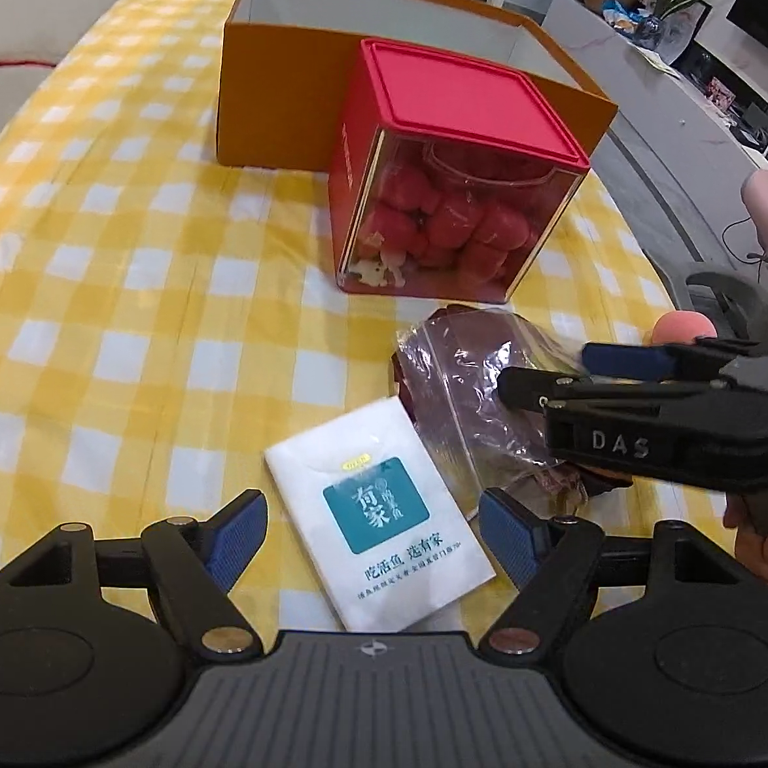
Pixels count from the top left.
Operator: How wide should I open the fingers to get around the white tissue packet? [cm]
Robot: 6.8 cm
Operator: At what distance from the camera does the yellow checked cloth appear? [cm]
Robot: 23.4 cm
